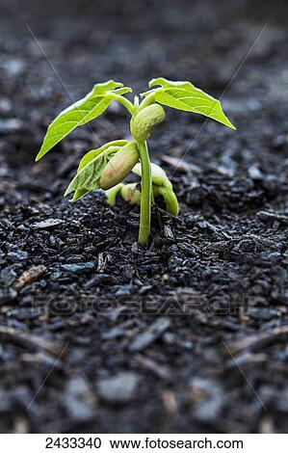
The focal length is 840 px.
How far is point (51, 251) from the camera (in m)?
0.28
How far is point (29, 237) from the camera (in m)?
0.29
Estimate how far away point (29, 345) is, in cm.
24.1
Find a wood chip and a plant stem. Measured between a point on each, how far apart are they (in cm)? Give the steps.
Wood chip: pixel (30, 276), depth: about 26.9 cm
Plant stem: pixel (144, 195), depth: about 26.9 cm
Difference across the image: about 4.5 cm
Depth difference = 26.9 - 26.9 = 0.0 cm
Total distance = sqrt(difference across the image^2 + depth difference^2) = sqrt(4.5^2 + 0.0^2) = 4.5 cm
